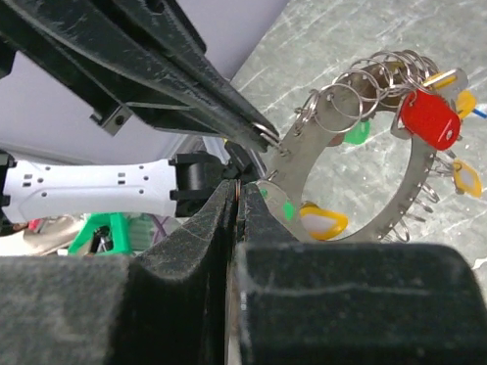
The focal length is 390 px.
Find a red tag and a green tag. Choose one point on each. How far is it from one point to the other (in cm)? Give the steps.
Red tag: pixel (427, 115), depth ≈ 19.1 cm
Green tag: pixel (358, 135), depth ≈ 19.6 cm
Offset across the image ≈ 3.5 cm
Depth offset = 19.6 - 19.1 = 0.5 cm
Straight-line distance = √(offset across the image² + depth offset²) = √(3.5² + 0.5²) = 3.5 cm
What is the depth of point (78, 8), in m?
0.153
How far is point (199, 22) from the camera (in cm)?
69.0
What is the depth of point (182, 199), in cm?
47.8
